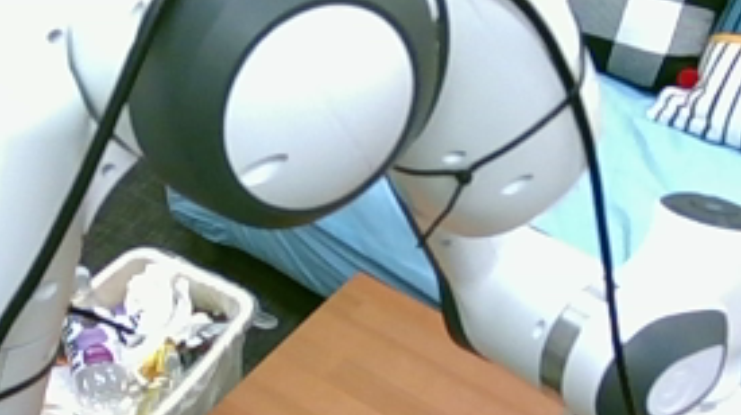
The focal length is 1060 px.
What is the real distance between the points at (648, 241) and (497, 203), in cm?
22.8
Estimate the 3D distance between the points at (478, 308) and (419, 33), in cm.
36.8
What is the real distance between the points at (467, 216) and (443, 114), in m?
0.072
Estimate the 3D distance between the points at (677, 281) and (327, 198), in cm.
36.7
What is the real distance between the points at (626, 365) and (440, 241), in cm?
13.3
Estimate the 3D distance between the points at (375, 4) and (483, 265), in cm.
38.0
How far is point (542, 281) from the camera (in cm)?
68.2
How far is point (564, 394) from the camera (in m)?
0.673
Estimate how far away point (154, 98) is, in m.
0.336
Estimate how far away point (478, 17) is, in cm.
42.2
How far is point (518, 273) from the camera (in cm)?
69.4
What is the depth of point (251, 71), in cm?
32.5
